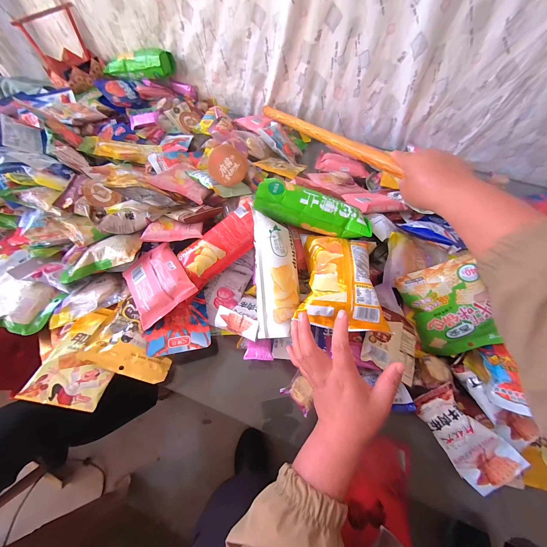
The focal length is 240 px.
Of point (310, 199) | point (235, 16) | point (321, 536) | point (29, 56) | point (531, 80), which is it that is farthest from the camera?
point (29, 56)

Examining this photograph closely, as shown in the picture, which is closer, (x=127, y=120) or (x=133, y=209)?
(x=133, y=209)

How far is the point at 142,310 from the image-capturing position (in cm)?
39.5

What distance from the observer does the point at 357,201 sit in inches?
19.87

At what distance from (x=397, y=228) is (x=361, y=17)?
0.482 m

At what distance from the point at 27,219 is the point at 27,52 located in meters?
0.802

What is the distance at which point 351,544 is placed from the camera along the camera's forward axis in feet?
1.775

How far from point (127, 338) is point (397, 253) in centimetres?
49.2

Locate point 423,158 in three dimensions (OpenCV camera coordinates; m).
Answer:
(0.214, -0.165, 0.344)

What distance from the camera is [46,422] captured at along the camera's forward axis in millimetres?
429

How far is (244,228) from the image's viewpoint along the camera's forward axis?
43.1 centimetres

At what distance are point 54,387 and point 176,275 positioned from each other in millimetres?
233

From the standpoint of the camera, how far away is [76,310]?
41.8cm

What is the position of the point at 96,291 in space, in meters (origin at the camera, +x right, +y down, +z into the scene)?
(-0.320, 0.033, 0.435)

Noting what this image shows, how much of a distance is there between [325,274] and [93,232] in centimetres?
44.1

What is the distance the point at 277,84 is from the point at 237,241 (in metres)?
0.560

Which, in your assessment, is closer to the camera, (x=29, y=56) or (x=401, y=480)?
(x=401, y=480)

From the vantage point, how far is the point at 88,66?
74.1cm

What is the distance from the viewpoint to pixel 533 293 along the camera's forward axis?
223 millimetres

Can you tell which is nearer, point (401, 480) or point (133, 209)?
point (133, 209)

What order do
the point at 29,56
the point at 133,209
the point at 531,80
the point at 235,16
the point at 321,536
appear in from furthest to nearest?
the point at 29,56, the point at 235,16, the point at 531,80, the point at 133,209, the point at 321,536

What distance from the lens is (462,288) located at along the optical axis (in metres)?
0.375

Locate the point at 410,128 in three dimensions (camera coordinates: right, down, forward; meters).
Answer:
(0.381, -0.402, 0.666)
